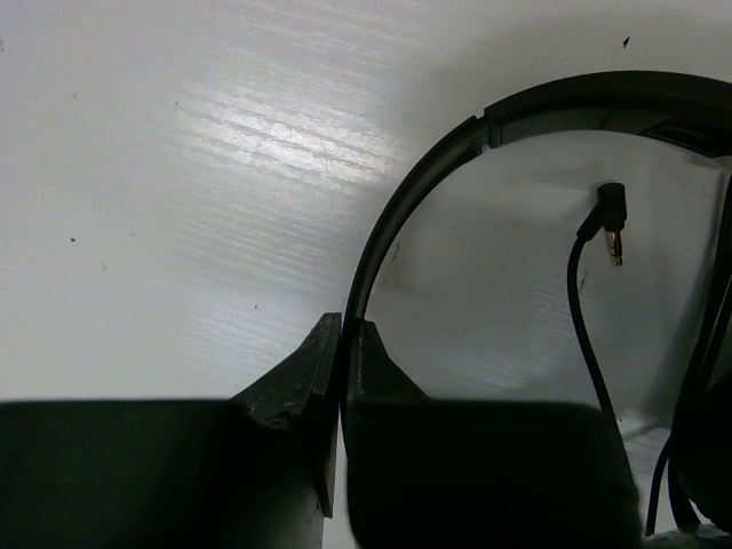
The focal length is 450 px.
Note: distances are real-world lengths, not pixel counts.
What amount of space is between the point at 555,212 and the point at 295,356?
3.78 inches

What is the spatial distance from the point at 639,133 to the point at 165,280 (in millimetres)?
169

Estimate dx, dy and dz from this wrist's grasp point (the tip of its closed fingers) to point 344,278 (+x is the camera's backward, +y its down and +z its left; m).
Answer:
(-0.012, -0.017, 0.002)

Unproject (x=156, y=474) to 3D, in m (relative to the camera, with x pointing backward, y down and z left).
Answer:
(-0.031, 0.014, 0.015)

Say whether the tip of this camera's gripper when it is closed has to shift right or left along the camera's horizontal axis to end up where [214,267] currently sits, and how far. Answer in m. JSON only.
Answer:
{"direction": "left", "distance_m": 0.050}

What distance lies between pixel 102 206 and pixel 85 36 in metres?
0.057

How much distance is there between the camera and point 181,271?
16.9 cm

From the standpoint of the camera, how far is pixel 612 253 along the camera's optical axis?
14.7 centimetres

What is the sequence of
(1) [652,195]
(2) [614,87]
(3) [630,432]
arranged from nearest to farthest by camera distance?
1. (2) [614,87]
2. (1) [652,195]
3. (3) [630,432]

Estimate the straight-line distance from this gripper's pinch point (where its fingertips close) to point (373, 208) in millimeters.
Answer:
41

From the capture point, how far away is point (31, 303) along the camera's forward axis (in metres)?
0.181

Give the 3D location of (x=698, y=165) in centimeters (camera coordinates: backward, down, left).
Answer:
(-13.6, -3.5, -10.2)

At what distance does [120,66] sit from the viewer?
0.489ft

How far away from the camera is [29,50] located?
0.151 metres

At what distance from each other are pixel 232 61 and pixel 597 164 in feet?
0.397

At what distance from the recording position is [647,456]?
0.167m

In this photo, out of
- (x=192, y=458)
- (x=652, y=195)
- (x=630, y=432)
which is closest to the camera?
(x=192, y=458)

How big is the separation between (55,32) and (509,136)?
0.153 meters

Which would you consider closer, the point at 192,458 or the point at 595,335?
the point at 192,458

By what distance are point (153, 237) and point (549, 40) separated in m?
0.148

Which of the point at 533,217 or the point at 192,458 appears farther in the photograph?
the point at 533,217

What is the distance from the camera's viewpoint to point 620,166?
0.457ft

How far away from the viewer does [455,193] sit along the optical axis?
14.8 centimetres

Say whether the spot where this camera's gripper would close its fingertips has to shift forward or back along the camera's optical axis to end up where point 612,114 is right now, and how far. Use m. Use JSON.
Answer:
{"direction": "back", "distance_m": 0.029}

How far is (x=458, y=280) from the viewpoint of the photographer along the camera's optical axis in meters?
0.157

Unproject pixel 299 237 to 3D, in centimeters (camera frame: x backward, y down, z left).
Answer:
(-15.9, -1.5, 2.4)
